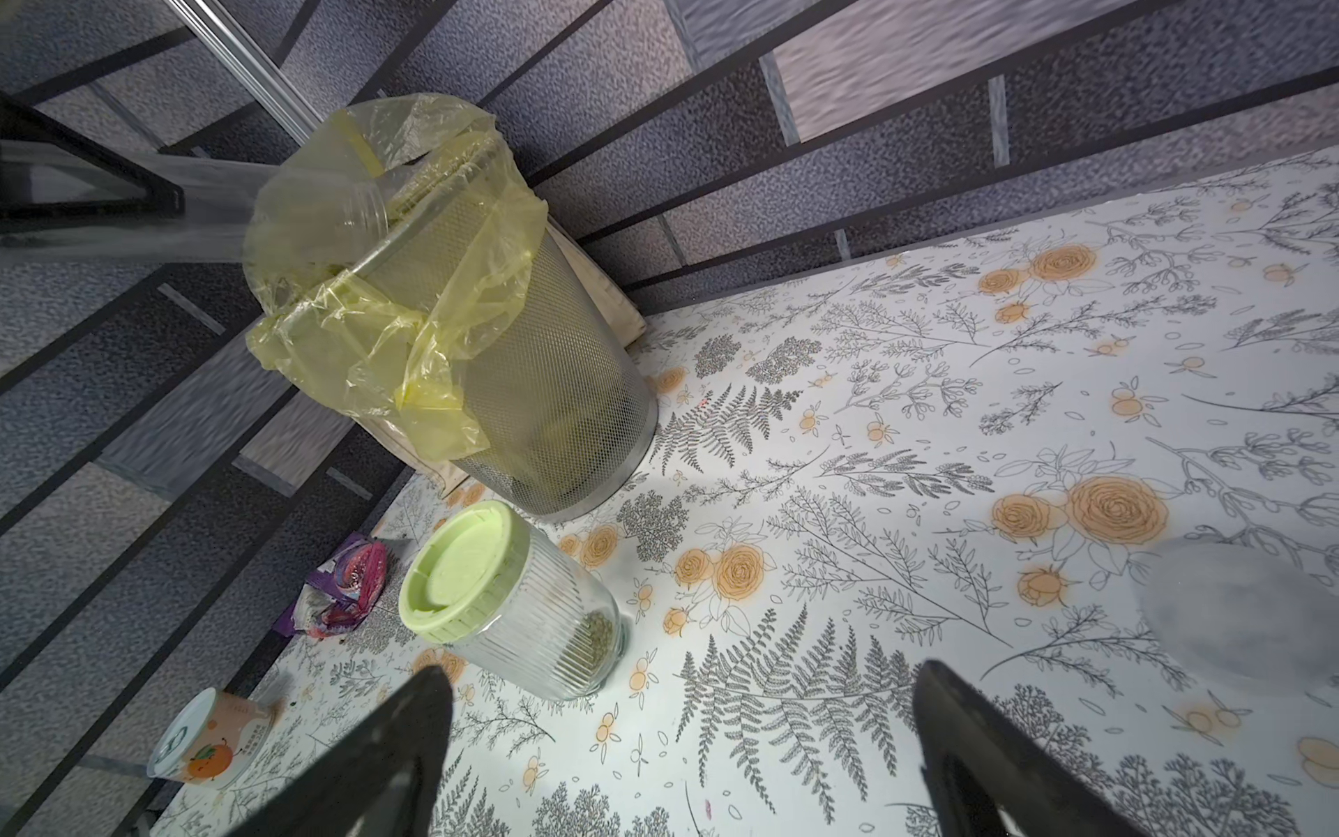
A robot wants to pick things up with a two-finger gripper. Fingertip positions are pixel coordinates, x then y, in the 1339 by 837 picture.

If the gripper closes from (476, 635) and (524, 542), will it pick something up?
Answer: No

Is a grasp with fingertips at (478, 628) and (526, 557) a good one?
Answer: No

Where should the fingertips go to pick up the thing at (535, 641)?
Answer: [[451, 663], [542, 523]]

